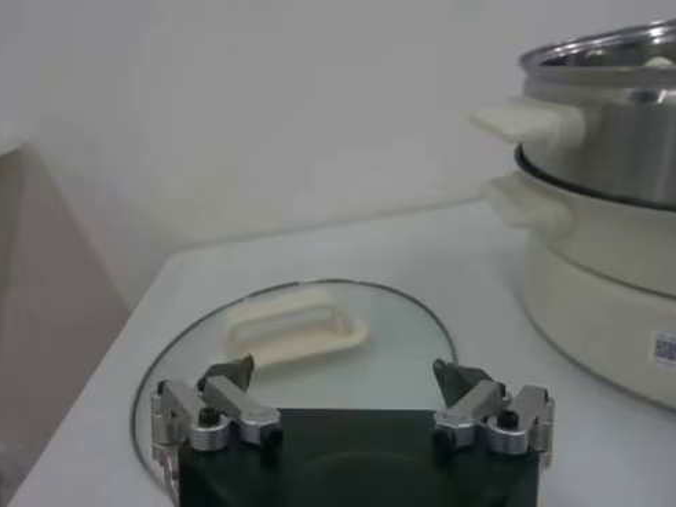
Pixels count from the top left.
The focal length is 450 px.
From this vantage point, how far off is the spot at (55, 160), in cm? A rough figure will do. Say it as you would aloud.
Sixty-three centimetres.
What's the camera's distance to the spot at (567, 50), in cm? A rough figure will do. Say it as you would aloud.
Thirty-eight centimetres.
depth of the spot at (179, 237)
Give it in cm. A rough figure will do. Say it as you would aloud.
Sixty-eight centimetres.
